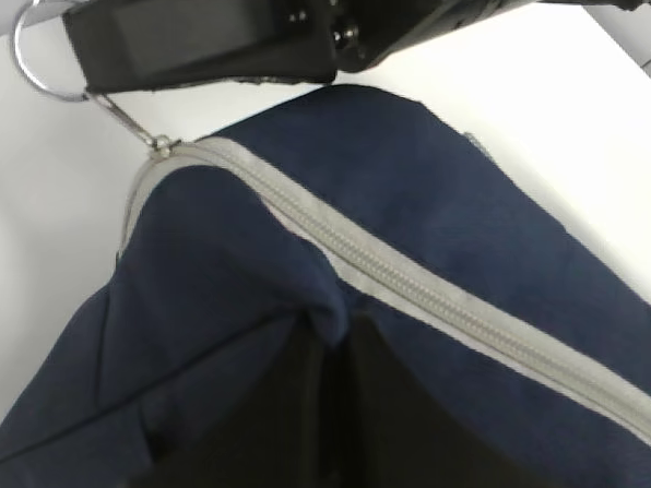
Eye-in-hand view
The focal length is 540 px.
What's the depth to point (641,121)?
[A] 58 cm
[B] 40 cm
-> A
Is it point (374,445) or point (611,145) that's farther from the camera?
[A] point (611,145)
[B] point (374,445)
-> A
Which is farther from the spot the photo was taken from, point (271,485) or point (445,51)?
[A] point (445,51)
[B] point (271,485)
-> A
